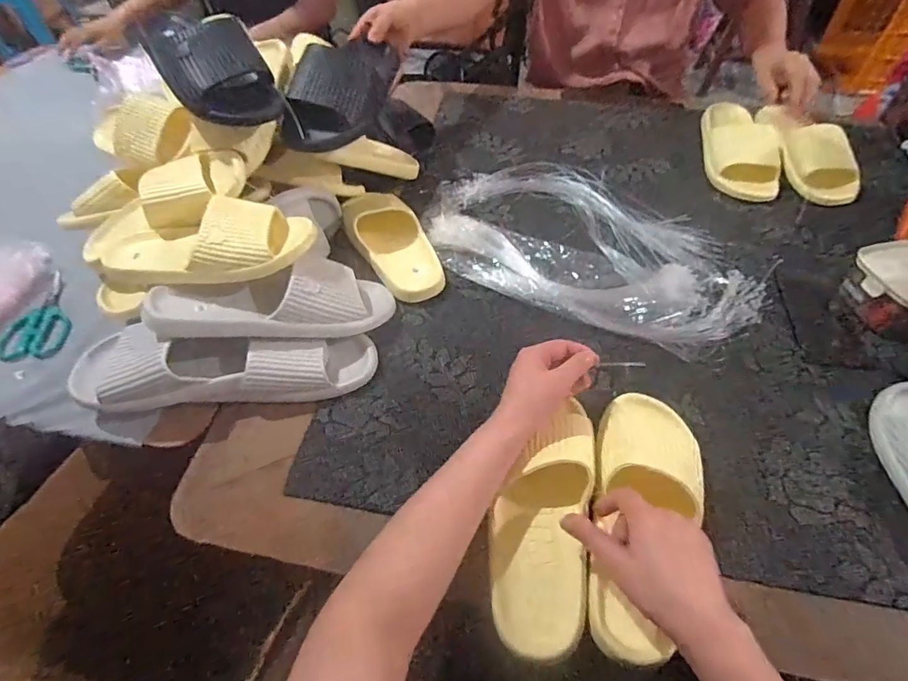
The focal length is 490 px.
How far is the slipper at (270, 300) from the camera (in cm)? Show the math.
Edges: (145, 299), (395, 299)
Actual span parallel to the image plane: about 30.1 cm
Apparent span = 395 - 145 = 250 px
Depth = focal length * actual span / apparent span = 490 * 30.1 / 250 = 59.0 cm
